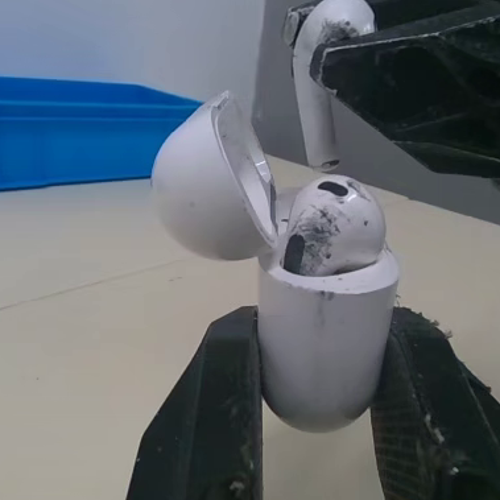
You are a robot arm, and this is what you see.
please estimate depth for the earbud located at column 337, row 220
Report lengths in cm. Digits only.
7.1
how wide the earbud located at column 337, row 220 is, in cm? Digits only.
1.4
